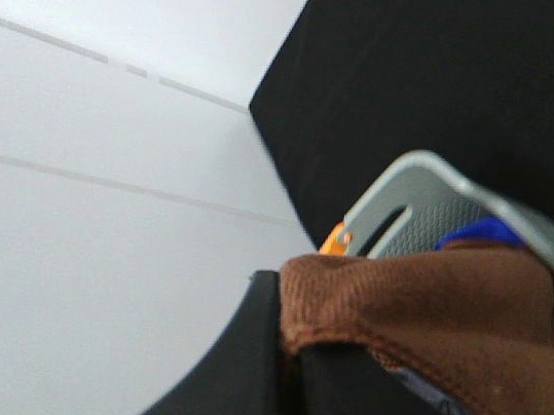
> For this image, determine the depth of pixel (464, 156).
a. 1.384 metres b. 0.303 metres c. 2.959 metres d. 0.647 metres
d. 0.647 metres
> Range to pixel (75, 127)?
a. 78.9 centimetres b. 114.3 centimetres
a. 78.9 centimetres
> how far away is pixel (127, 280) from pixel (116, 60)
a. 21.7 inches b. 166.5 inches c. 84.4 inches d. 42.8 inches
a. 21.7 inches
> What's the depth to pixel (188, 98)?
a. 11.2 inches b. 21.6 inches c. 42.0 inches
c. 42.0 inches
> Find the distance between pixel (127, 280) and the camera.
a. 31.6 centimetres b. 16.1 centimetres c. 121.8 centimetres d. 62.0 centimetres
d. 62.0 centimetres
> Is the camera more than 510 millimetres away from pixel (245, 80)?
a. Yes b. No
a. Yes
